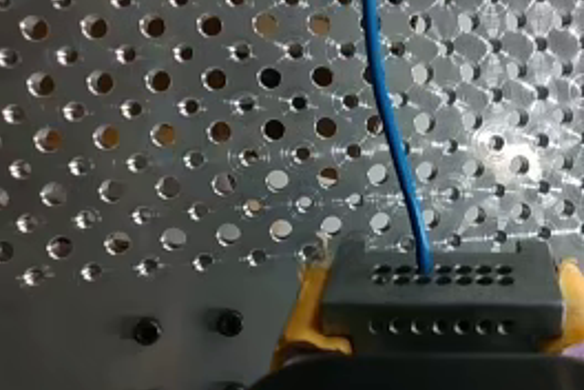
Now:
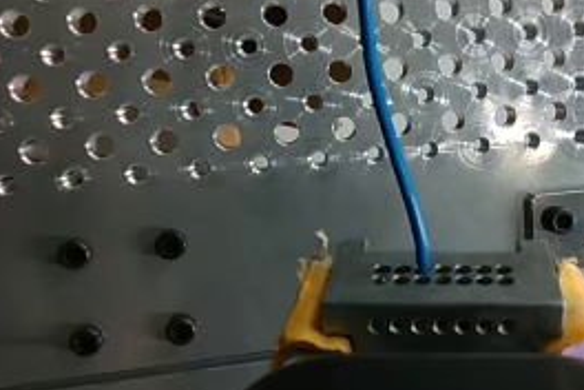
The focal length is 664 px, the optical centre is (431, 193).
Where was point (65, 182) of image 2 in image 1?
[142, 270]
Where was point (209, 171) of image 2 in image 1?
[264, 260]
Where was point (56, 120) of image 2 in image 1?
[137, 217]
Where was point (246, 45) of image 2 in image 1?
[300, 152]
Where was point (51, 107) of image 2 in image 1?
[133, 206]
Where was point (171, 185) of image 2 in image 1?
[232, 272]
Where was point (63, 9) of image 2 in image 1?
[148, 125]
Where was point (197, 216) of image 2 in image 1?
[253, 298]
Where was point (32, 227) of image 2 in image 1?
[113, 308]
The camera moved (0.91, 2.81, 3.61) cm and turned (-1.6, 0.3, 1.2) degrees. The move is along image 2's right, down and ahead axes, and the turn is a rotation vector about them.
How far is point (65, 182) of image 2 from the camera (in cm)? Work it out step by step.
Same point in image 1: (142, 270)
Lens distortion: small
With the camera's turn undone = (142, 270) rotated by (1.6, -0.3, -1.2) degrees = (140, 257)
Parallax in x = 140 - 65 = 75 px
Pixels from centre = 140 - 431 = -291 px
Depth = (focal length · move right - pixels from centre · move ahead) / parallax = (664 · 0.91 - (-291) · 3.61) / 75 = (604.24 - (-1050.51)) / 75 = 1654.75 / 75 = 22.1 cm
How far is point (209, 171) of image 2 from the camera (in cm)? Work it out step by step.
Same point in image 1: (264, 260)
Lens distortion: small
With the camera's turn undone = (264, 260) rotated by (1.6, -0.3, -1.2) degrees = (262, 245)
Parallax in y = 245 - 171 = 74 px
Pixels from centre = 245 - 193 = 52 px
Depth = (focal length · move down - pixels from centre · move ahead) / parallax = (664 · 2.81 - 52 · 3.61) / 74 = (1865.84 - 187.72) / 74 = 1678.12 / 74 = 22.7 cm
